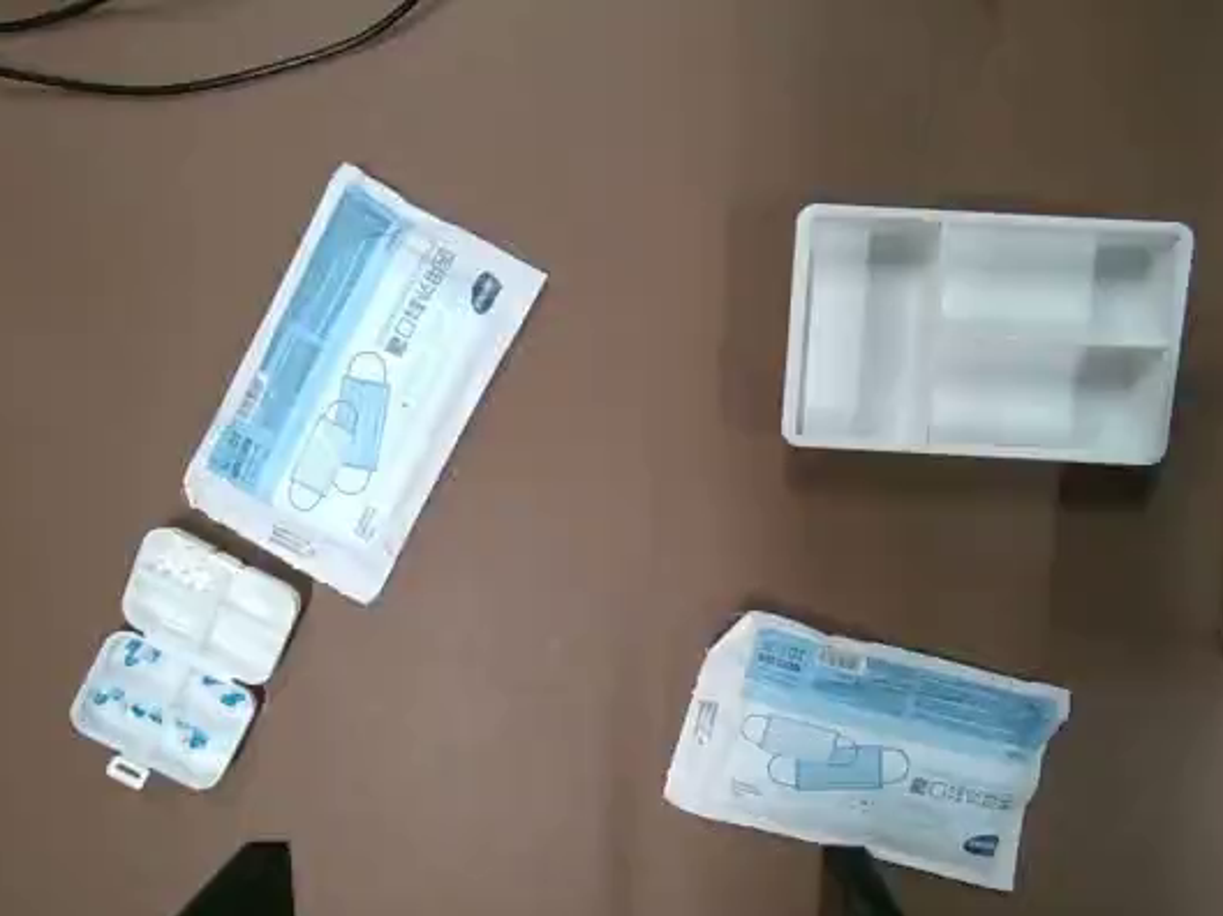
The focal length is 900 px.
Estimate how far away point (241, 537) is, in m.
0.598
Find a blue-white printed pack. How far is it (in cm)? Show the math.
Location: (398, 313)
Edges: (268, 548), (443, 221)
Size in the image = sqrt((443 - 268)^2 + (548 - 221)^2) = 371 px
Physical size ≈ 24.1 cm
Depth = focal length * physical size / size in the image = 900 * 24.1 / 371 = 58.5 cm
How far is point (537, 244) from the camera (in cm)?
57.2
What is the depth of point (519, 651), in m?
0.605
